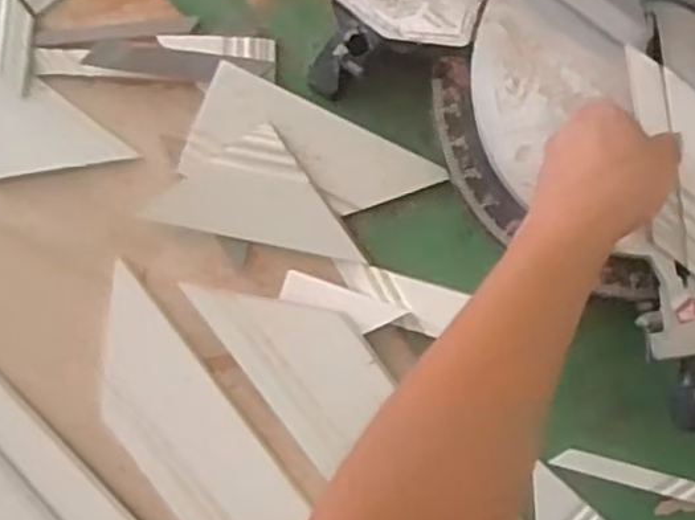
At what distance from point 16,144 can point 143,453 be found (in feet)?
0.92

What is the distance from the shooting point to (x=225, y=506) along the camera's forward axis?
0.67m

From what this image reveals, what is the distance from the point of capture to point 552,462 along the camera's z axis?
0.62m

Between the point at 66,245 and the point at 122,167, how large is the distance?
8.2 cm

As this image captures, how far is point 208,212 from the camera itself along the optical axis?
671 mm

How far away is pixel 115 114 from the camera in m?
0.72

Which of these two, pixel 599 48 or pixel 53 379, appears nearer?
pixel 599 48

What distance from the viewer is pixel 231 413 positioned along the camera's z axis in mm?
687

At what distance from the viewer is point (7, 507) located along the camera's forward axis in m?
0.70

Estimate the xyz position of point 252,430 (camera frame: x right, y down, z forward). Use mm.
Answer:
(-80, 146, 681)

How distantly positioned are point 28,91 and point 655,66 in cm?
50.7

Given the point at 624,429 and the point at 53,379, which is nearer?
the point at 624,429

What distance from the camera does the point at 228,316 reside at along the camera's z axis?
0.66m

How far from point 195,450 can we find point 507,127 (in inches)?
14.56

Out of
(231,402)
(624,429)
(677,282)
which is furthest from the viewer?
(231,402)

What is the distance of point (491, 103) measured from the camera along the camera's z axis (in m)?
0.59

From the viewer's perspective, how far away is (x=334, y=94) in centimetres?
65.8

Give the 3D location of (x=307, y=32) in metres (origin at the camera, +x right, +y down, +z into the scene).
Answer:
(-0.031, -0.188, 0.695)

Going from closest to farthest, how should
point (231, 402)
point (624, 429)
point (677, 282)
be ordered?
point (677, 282) → point (624, 429) → point (231, 402)

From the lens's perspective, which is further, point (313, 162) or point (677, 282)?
point (313, 162)

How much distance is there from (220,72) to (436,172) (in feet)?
0.61

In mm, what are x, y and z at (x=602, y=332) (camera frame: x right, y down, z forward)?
(202, 57, 614)

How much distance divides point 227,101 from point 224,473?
0.31 meters
